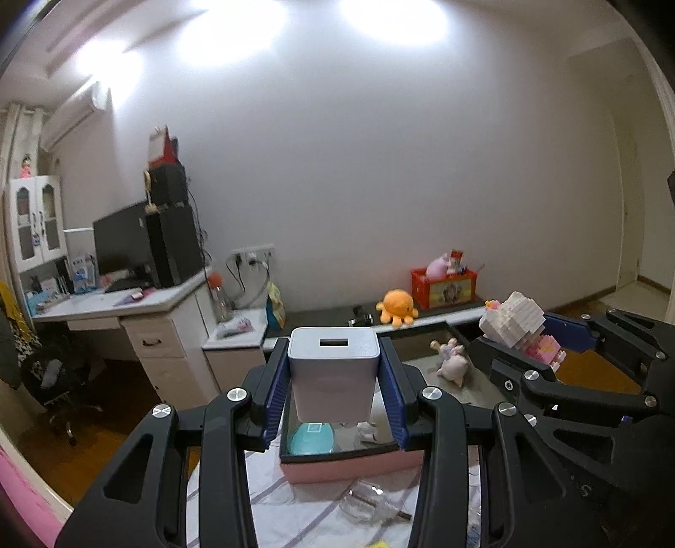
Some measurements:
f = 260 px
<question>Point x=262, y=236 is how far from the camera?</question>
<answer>1.323m</answer>
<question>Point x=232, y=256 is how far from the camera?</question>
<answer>1.332m</answer>
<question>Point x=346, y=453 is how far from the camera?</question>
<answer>0.210m</answer>
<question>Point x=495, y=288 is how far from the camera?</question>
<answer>1.461m</answer>
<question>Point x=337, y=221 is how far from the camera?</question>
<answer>1.317m</answer>
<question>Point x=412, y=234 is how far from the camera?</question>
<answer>1.349m</answer>
